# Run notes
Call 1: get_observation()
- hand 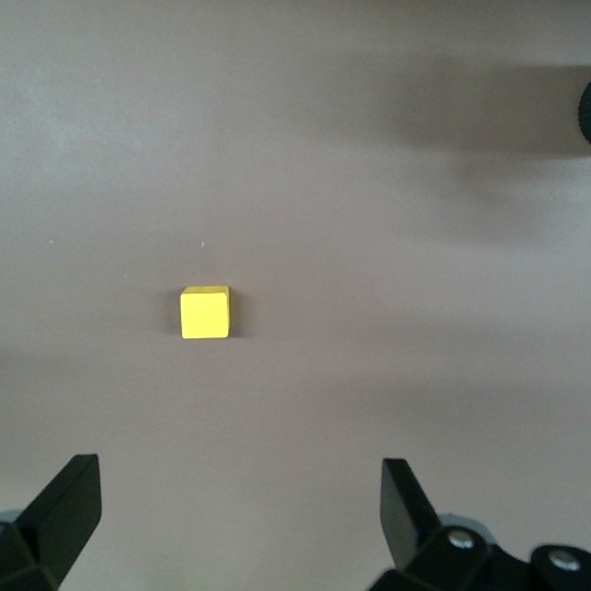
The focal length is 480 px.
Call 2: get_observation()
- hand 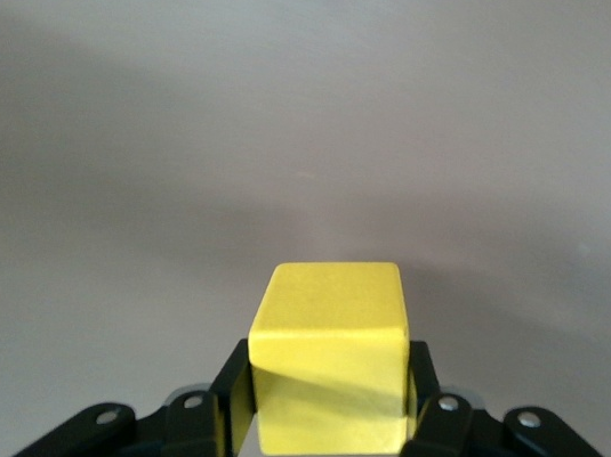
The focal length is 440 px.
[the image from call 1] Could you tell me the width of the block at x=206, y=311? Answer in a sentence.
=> That'd be about 53 millimetres.
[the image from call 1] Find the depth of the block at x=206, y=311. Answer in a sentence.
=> Its depth is about 514 millimetres.
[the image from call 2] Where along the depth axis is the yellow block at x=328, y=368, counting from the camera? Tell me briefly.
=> 135 millimetres or so.
